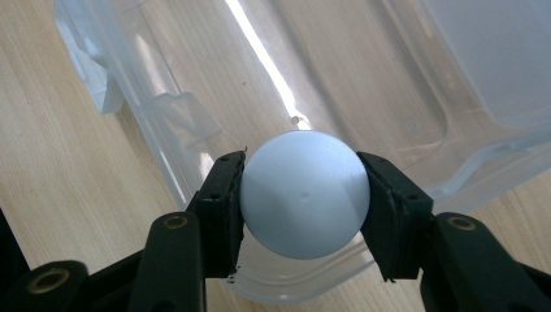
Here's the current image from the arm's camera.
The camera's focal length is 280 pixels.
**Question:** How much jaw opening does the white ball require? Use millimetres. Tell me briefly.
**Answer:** roughly 39 millimeters

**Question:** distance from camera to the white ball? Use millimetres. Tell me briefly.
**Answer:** It's about 84 millimeters away.

